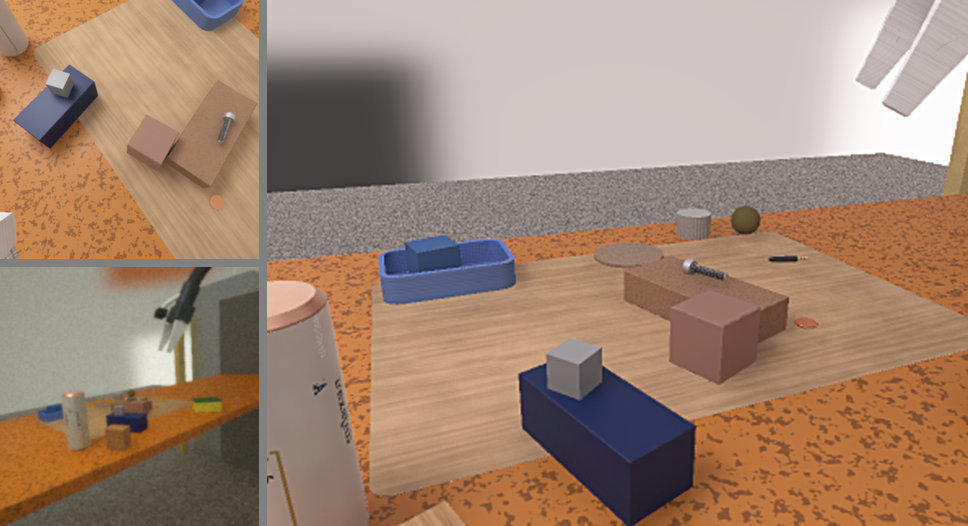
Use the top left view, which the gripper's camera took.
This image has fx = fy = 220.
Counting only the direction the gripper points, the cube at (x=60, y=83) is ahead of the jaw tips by 19.2 cm.
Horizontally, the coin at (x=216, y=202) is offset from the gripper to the right.
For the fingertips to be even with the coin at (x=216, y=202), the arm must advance 19.6 cm.
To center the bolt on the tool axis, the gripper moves 11.5 cm to the right and 2.0 cm up.
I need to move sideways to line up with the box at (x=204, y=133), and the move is 8.9 cm to the right.
